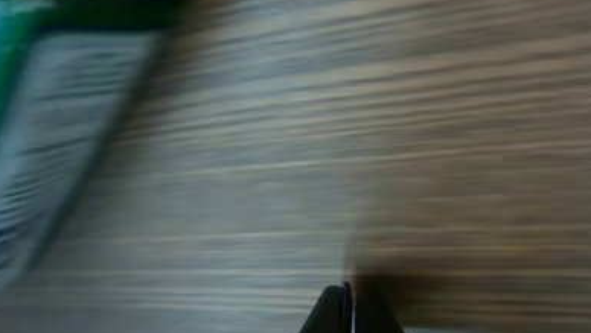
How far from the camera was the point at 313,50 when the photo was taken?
0.282ft

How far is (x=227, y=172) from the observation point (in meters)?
0.10

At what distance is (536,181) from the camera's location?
0.256ft

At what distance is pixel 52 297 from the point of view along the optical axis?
0.14 metres

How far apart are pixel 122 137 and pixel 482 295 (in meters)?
0.08

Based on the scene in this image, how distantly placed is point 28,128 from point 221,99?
3.3 centimetres

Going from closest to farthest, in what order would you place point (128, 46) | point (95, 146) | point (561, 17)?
point (561, 17)
point (128, 46)
point (95, 146)

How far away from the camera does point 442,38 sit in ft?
0.25

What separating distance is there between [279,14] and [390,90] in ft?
0.08

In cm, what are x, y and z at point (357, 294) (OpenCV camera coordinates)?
(1.3, 2.5, 10.0)

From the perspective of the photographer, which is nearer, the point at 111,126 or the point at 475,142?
the point at 475,142

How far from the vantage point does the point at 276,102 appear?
0.09 m

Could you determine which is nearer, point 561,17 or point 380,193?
point 561,17

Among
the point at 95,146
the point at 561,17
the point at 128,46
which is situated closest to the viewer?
the point at 561,17

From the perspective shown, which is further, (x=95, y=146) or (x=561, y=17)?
(x=95, y=146)

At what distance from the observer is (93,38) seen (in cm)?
8.2

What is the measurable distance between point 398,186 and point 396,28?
28mm

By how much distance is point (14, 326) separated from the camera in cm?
15.3

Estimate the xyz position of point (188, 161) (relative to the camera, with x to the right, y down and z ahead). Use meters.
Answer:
(-0.022, -0.001, 0.106)

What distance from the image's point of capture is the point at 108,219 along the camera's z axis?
0.12 m

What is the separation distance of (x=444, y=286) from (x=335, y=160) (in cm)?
3.1

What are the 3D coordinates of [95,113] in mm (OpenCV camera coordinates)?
(-38, -11, 99)

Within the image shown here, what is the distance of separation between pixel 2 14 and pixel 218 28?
34 millimetres
